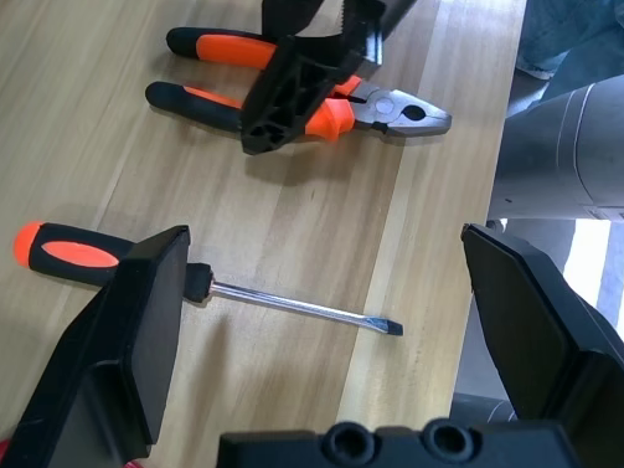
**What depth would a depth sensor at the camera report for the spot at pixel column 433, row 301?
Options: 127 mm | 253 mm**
253 mm

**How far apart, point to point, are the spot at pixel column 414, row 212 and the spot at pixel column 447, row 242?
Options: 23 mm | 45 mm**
23 mm

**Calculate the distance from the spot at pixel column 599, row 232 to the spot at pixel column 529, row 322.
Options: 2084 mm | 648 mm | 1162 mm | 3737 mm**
1162 mm

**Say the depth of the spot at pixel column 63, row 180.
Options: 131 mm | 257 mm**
257 mm

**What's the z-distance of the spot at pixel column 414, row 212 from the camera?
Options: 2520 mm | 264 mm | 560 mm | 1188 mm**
264 mm

